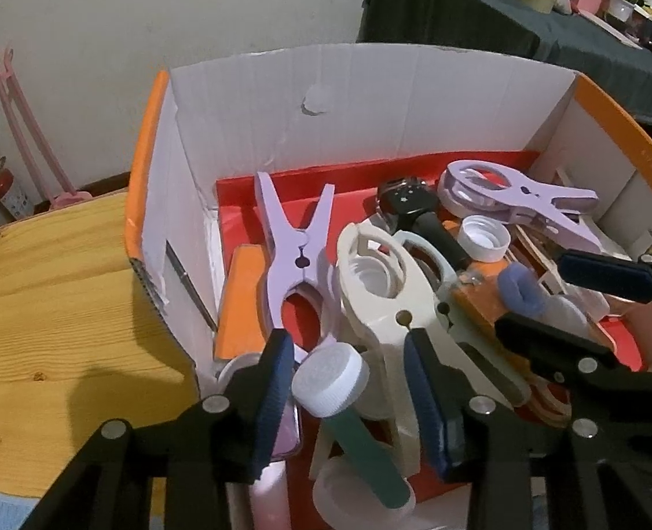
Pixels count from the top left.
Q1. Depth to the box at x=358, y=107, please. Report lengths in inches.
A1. 7.5 inches

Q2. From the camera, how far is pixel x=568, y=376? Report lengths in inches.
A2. 3.8 inches

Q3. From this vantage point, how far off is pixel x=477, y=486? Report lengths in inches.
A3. 2.2 inches

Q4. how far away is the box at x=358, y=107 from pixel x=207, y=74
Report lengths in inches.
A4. 3.5 inches

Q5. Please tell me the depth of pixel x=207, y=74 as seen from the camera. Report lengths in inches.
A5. 5.8 inches

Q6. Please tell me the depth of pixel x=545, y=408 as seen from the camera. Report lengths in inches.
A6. 5.9 inches

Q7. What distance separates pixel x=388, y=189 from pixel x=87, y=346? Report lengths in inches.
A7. 8.6 inches

